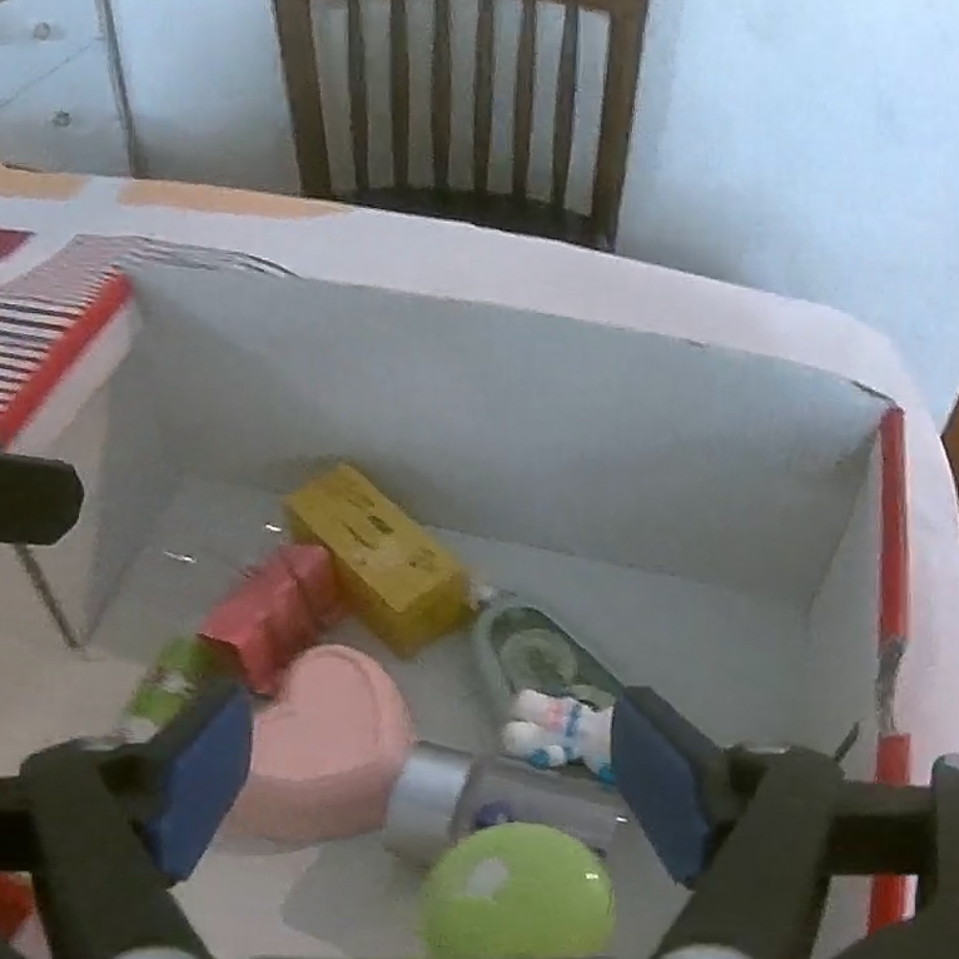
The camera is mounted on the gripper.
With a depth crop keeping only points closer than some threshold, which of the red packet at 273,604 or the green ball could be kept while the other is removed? The green ball.
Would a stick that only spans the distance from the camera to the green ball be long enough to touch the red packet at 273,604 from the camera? No.
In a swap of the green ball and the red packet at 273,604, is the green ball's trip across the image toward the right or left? Left.
